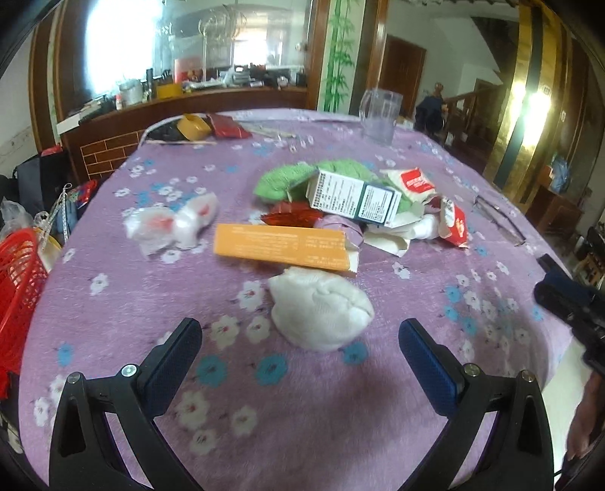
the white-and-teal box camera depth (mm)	193
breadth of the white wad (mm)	65
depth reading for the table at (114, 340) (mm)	131
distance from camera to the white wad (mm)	130
